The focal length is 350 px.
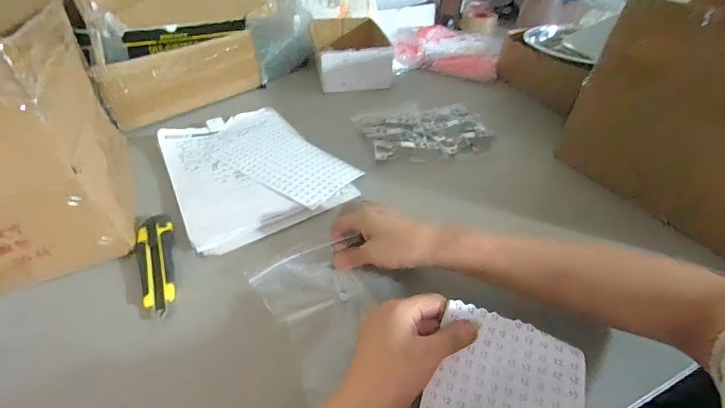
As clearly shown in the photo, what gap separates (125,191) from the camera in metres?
0.48

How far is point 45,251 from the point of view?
0.39 m

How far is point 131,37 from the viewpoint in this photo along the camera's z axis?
0.59 metres

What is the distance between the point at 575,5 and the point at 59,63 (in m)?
1.35

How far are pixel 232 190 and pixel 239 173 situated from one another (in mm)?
42

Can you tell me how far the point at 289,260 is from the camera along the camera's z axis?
41.9 cm

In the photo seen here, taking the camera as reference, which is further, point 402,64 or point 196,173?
point 402,64

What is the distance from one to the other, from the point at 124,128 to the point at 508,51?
825 millimetres

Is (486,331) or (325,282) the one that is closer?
(486,331)

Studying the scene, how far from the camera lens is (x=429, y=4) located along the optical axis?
109.7cm

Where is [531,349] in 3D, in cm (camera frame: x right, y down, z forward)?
(15.2, 13.0, 31.6)

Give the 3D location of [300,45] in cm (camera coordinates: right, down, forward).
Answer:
(-15.3, -38.9, 86.5)

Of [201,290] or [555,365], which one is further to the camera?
[201,290]

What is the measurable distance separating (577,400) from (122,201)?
1.764 ft

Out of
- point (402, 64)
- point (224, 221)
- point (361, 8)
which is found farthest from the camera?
point (361, 8)

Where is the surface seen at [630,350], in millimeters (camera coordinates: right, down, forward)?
(325, 177, 428)

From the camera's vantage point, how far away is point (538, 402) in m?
0.29

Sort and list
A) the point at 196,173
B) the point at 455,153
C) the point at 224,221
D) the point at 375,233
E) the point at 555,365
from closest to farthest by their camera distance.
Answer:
the point at 555,365 → the point at 375,233 → the point at 224,221 → the point at 196,173 → the point at 455,153

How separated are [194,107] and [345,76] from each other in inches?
12.97

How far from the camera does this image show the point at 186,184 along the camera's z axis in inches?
20.85

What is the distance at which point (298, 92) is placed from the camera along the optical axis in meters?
0.82

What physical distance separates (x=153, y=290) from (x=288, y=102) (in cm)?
55.0

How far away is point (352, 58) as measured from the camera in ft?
2.50
